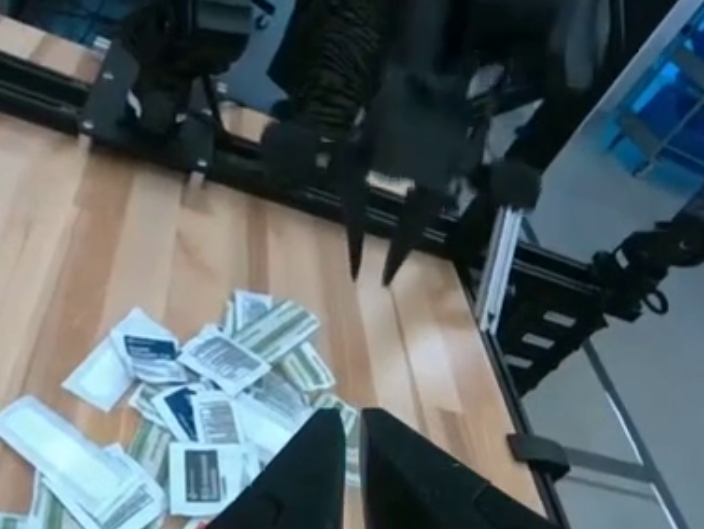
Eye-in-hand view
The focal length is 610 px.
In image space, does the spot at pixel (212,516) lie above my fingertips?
No.
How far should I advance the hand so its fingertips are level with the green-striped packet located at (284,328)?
36.7 centimetres from the fingertips.
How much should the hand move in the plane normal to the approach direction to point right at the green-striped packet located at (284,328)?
Move 2.3 centimetres left and 10.8 centimetres down.
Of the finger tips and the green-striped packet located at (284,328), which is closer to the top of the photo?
The green-striped packet located at (284,328) is nearer the top of the photo than the finger tips.
